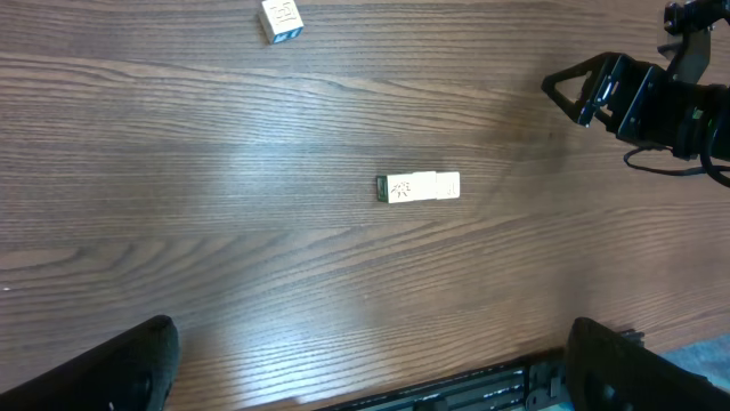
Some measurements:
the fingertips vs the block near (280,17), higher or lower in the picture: lower
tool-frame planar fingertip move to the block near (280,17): 79 mm left, 79 mm up
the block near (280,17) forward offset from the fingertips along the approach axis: 306 mm
